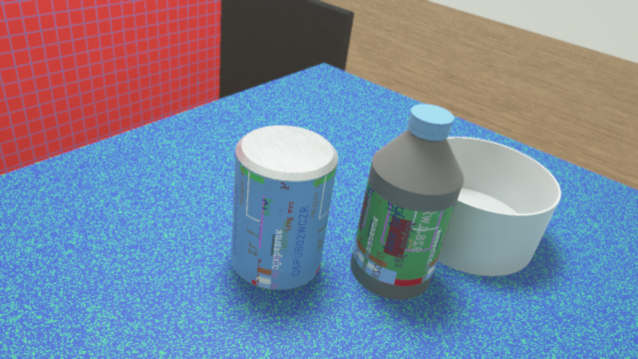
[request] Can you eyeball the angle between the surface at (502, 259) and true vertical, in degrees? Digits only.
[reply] 1
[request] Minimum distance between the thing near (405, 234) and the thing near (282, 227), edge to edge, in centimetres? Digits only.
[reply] 2.6
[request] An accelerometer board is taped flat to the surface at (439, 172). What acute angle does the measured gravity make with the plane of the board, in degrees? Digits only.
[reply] 36
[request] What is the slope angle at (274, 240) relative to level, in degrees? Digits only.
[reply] 90
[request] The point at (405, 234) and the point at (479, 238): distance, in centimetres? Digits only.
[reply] 8.8
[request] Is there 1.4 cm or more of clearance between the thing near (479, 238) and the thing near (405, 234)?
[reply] no
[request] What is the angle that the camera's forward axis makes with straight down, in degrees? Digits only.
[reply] 57
